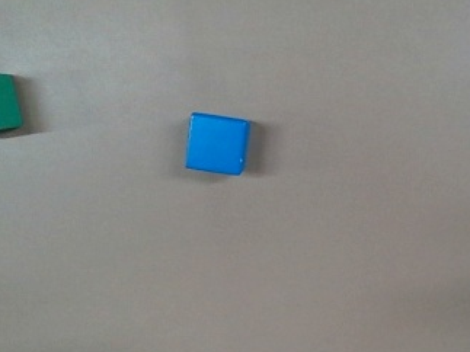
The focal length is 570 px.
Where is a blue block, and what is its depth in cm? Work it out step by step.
Location: (217, 143)
Endpoints: (186, 140), (248, 148)
Apparent span = √((248 - 186)² + (148 - 140)²) = 63 px
Actual span ≈ 5.5 cm
Depth = focal length · actual span / apparent span = 570 · 5.5 / 63 = 49.8 cm
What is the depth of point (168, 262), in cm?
57.0
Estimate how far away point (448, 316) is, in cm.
58.0
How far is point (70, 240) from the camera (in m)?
0.566
